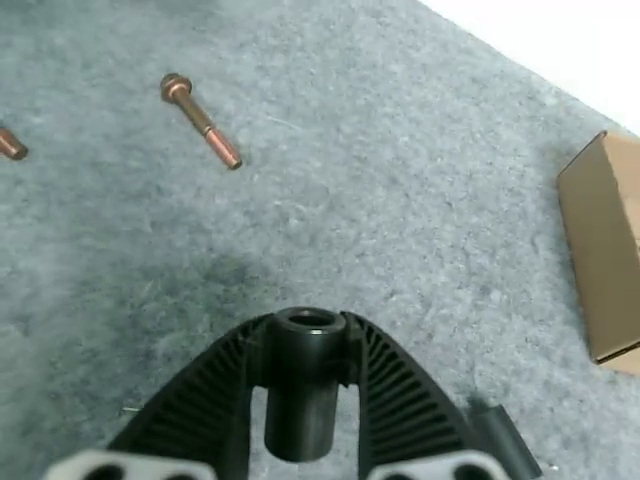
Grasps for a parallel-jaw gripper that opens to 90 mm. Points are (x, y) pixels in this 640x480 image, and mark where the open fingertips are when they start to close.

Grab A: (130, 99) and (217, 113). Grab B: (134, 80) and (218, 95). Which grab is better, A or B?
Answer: B

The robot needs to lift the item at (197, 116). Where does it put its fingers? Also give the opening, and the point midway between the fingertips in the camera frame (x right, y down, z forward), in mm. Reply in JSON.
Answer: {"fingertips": [[159, 107], [202, 90]], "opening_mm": 32, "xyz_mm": [-97, -92, 293]}

